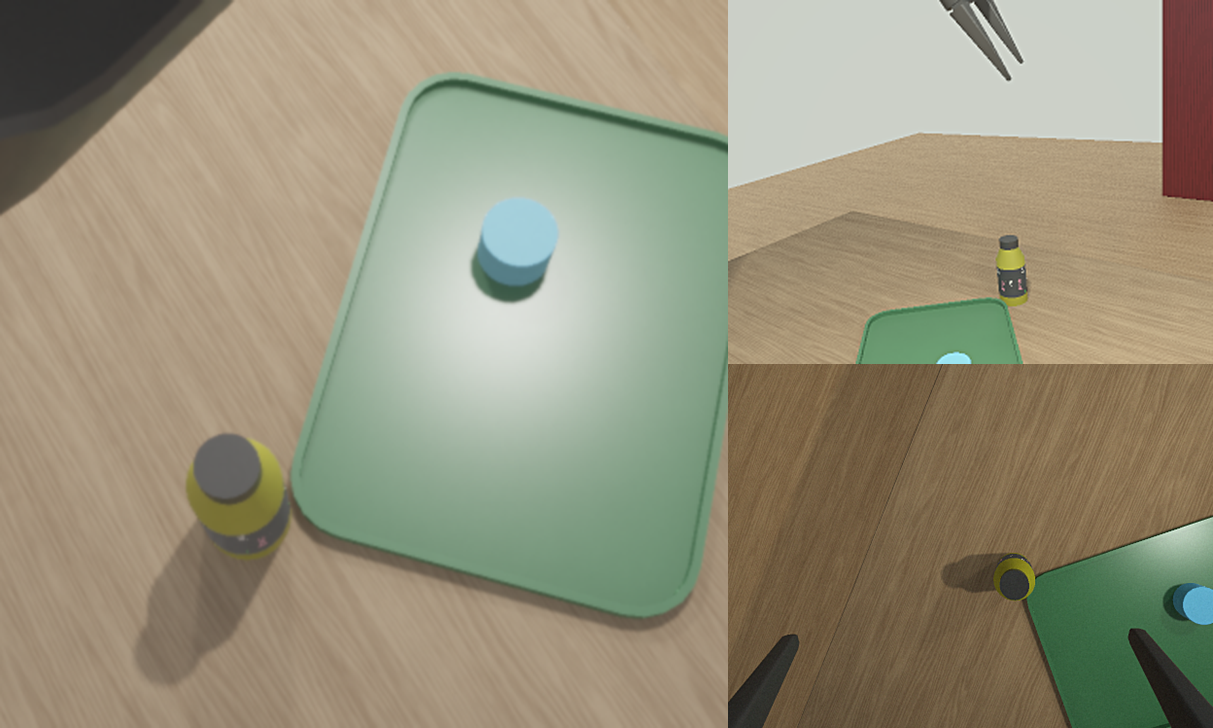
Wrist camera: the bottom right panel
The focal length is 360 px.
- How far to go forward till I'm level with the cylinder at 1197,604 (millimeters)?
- Looks like 234 millimeters.
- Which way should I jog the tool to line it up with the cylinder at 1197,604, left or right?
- Right, no doubt.
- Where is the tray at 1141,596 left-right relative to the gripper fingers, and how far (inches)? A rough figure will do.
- Just about 9 inches right.
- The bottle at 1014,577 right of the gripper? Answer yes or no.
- Yes
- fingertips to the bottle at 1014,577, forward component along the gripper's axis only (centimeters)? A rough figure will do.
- Close to 21 centimeters.
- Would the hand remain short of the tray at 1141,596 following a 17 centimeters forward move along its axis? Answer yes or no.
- Yes
